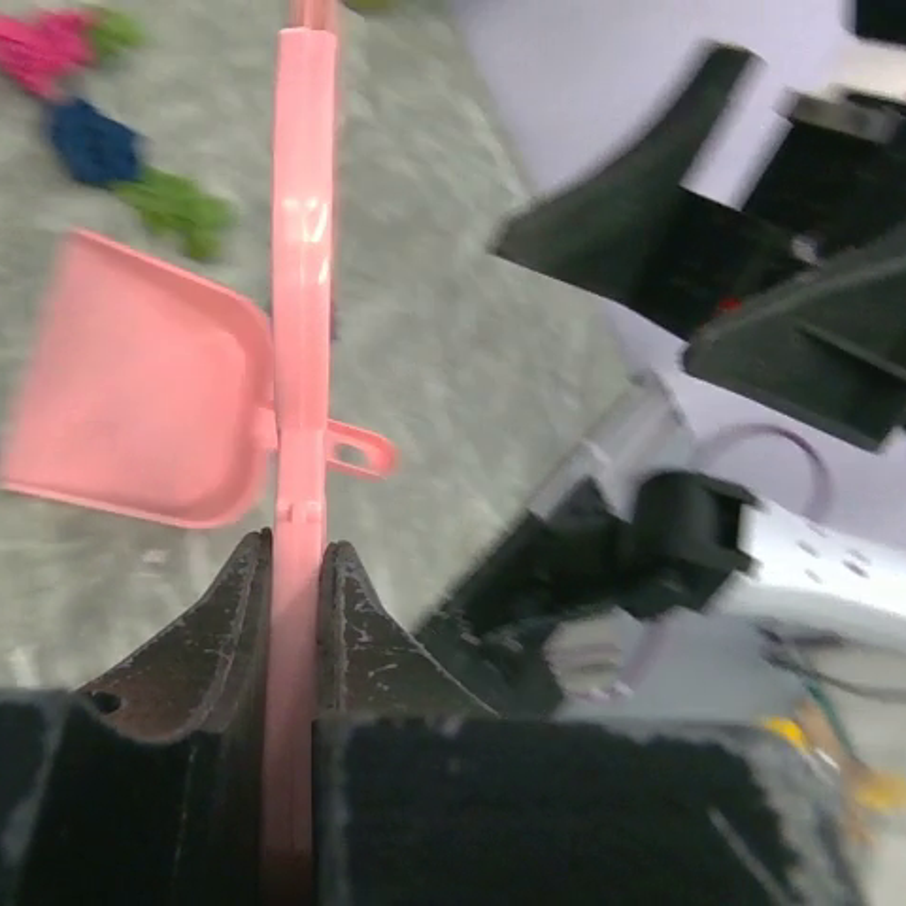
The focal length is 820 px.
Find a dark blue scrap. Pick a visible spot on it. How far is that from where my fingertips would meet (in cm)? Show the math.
Where the fingertips would meet: pixel (306, 554), depth ≈ 14.9 cm
Dark blue scrap: pixel (93, 140), depth ≈ 43.2 cm
Forward = object depth − fingertip depth = 43.2 − 14.9 = 28.3 cm
Right of the fingertips ≈ -12.5 cm
Down from the fingertips ≈ -18.7 cm
Distance = √(forward² + right² + down²) = √(28.3² + (-12.5)² + (-18.7)²) = 36.2 cm
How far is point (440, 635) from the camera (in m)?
0.533
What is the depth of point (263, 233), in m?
0.518
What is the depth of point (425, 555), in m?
0.544
